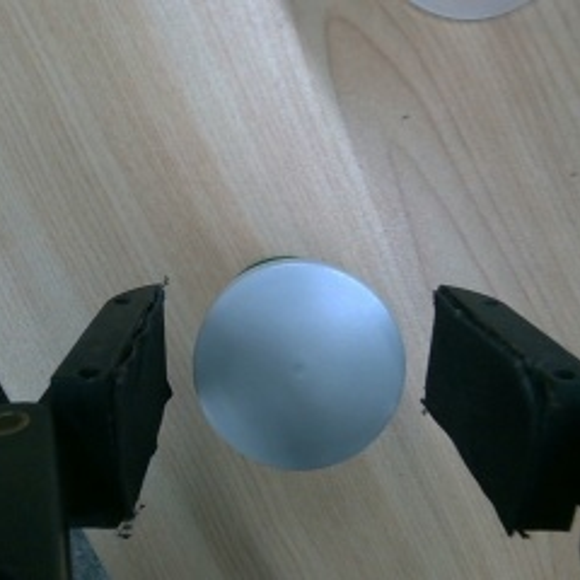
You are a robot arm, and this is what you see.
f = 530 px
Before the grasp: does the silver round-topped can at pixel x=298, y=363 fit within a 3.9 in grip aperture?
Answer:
Yes
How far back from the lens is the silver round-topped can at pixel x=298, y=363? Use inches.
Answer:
Roughly 4.0 in
